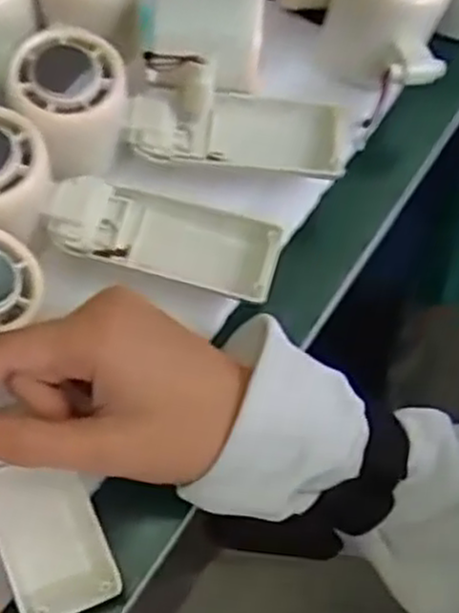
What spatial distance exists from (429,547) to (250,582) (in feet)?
0.522

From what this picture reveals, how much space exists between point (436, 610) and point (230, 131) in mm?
258

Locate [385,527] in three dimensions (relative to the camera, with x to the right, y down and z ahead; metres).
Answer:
(0.071, 0.100, 0.342)

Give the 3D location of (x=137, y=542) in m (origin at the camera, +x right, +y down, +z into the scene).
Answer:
(-0.046, 0.119, 0.375)

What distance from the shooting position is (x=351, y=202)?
47.4cm

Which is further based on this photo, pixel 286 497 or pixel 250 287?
pixel 250 287

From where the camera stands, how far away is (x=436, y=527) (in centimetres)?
33.8

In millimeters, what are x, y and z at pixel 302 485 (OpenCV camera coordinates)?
(31, 75, 318)

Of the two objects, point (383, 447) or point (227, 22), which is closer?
point (383, 447)

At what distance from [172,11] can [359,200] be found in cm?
15.1

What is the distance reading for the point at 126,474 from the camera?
0.303m

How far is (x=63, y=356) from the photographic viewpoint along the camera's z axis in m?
0.295

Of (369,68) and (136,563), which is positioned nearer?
(136,563)

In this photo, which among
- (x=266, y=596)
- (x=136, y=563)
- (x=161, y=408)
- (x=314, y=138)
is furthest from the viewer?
(x=266, y=596)

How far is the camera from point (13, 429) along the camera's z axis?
0.965ft

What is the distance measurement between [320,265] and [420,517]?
20.7 centimetres

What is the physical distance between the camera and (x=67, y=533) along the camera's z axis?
31.9 centimetres

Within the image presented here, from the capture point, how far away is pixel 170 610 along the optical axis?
458 mm

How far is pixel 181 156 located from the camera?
0.388 metres

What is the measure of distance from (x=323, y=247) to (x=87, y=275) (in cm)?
17.1

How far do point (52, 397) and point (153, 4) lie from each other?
0.230 metres

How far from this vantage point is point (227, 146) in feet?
1.364

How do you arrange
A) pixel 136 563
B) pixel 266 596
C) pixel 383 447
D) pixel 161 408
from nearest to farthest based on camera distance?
pixel 161 408
pixel 383 447
pixel 136 563
pixel 266 596
